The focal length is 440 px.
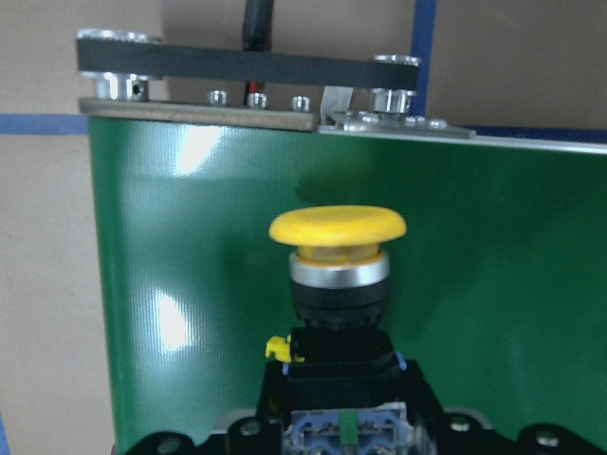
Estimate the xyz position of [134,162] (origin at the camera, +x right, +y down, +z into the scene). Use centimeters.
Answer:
(-5.9, -2.3, 15.2)

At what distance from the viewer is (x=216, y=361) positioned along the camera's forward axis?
0.18 metres

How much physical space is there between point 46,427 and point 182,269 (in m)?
0.19

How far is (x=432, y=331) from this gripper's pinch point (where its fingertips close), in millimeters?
45

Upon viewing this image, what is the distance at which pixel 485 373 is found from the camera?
184 millimetres

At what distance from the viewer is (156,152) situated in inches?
5.94

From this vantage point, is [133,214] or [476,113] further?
[476,113]

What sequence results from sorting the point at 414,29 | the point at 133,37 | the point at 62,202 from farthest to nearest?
the point at 62,202 → the point at 414,29 → the point at 133,37

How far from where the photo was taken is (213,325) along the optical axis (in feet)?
0.56

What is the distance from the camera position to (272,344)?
166mm

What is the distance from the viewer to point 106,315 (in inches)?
6.81

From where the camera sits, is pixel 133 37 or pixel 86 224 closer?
pixel 133 37

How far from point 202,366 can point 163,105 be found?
10.2 cm

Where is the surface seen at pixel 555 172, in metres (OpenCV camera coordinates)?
(0.090, -0.020, 0.159)

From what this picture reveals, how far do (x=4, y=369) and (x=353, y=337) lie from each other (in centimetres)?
23.4

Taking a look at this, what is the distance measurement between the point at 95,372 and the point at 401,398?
0.21 metres

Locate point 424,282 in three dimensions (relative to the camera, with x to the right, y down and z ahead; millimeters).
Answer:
(46, 20, 171)

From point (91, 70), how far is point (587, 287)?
19.9 centimetres

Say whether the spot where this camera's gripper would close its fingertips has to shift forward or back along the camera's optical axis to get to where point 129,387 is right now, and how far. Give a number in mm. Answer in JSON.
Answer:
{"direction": "forward", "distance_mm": 19}

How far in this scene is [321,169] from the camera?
15.5cm

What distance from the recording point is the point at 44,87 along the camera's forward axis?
0.21 metres

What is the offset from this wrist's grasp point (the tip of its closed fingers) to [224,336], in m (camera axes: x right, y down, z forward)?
(-0.045, -0.015, 0.014)

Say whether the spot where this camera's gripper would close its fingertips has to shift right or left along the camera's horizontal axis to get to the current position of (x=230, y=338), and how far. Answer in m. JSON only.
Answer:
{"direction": "left", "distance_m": 0.042}

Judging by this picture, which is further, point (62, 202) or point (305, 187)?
point (62, 202)

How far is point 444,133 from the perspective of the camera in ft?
0.52

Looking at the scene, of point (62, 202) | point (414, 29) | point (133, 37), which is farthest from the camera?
point (62, 202)

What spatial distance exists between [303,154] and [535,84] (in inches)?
5.46
